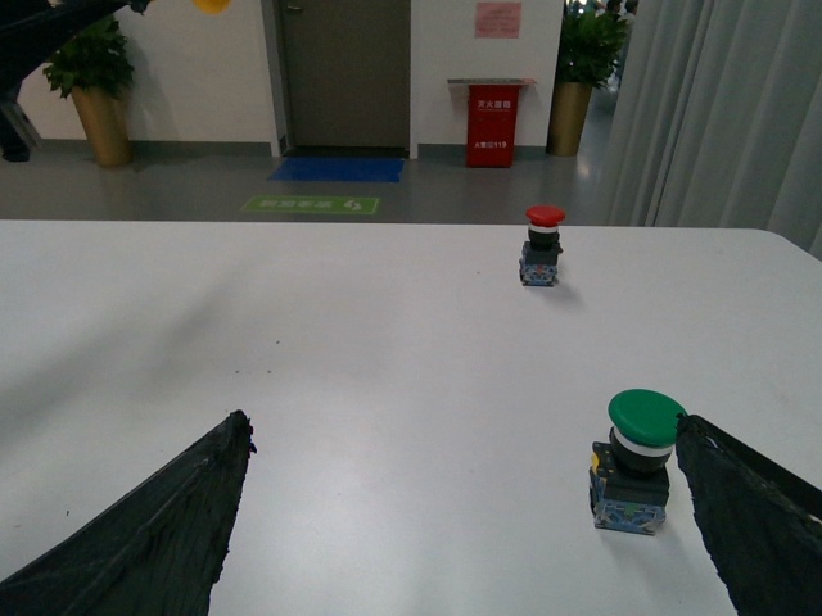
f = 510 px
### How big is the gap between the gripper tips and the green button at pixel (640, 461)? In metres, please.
0.18m.

